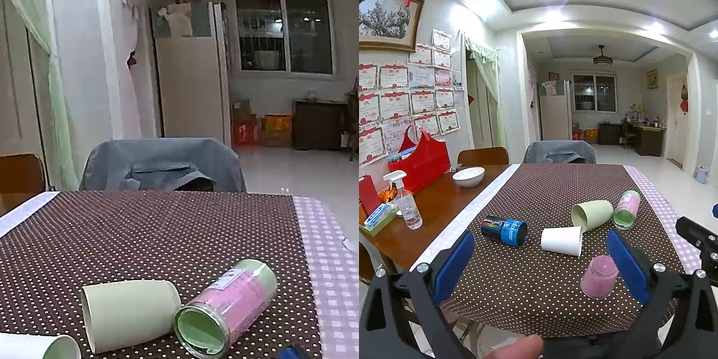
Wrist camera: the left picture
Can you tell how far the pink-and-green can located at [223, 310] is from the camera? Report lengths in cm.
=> about 37.4 centimeters
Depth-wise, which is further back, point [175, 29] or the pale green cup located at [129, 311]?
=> point [175, 29]
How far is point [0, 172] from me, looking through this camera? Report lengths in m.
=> about 1.218 meters
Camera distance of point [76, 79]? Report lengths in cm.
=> about 249.2 centimeters
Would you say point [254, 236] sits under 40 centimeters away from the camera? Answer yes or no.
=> no
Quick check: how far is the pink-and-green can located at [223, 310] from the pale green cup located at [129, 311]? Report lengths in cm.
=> about 10.0 centimeters
